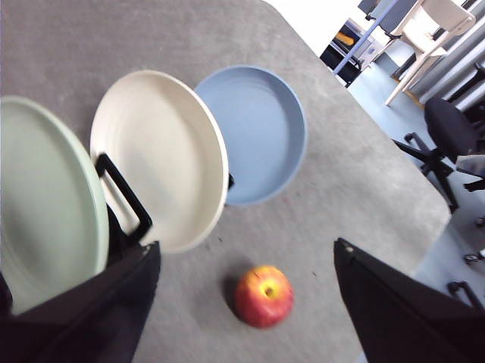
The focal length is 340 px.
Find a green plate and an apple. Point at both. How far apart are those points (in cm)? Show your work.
Green plate: pixel (42, 205), depth ≈ 33.0 cm
Apple: pixel (263, 296), depth ≈ 42.1 cm
Difference across the image ≈ 24.4 cm
Depth difference = 42.1 − 33.0 = 9.1 cm
Distance = √(difference across the image² + depth difference²) = √(24.4² + 9.1²) = 26.0 cm
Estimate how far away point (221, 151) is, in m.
0.35
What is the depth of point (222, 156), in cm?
34.9
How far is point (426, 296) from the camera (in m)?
0.09
